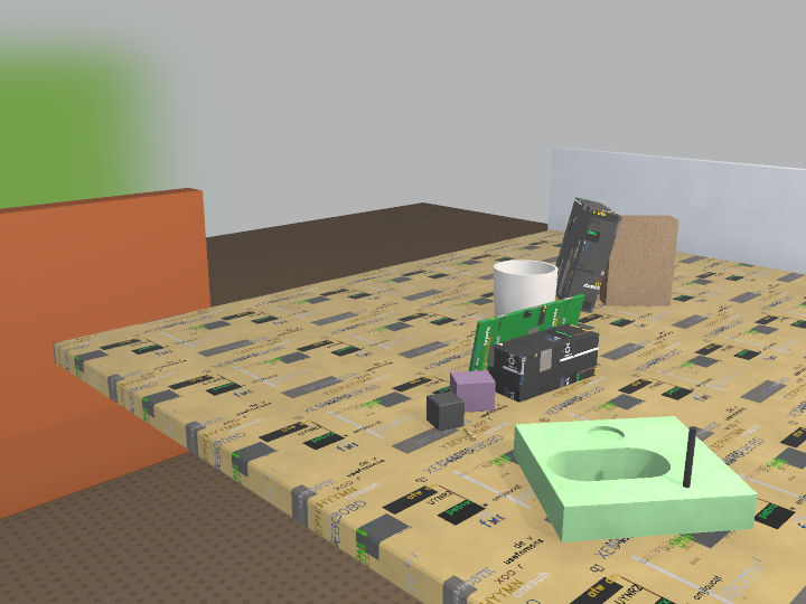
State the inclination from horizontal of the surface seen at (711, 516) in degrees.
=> approximately 90°
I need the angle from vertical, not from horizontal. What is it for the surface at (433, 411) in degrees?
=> approximately 0°
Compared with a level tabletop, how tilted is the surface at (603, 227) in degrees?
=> approximately 90°
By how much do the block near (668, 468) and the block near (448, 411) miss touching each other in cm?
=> approximately 7 cm
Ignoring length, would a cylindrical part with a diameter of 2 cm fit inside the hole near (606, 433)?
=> yes
